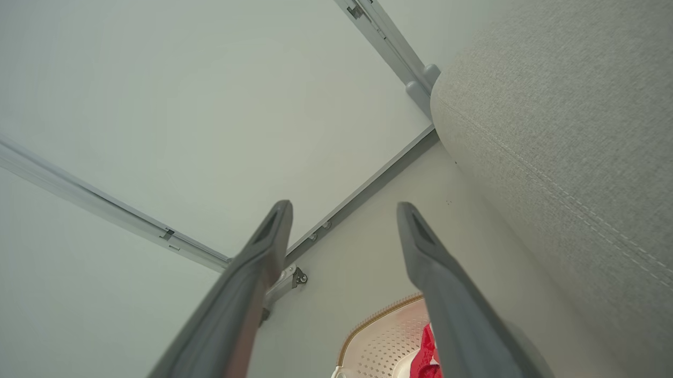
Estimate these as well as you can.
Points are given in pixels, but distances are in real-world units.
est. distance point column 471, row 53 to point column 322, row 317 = 807 millimetres
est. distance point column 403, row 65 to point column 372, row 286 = 642 millimetres
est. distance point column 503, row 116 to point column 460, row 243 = 410 millimetres
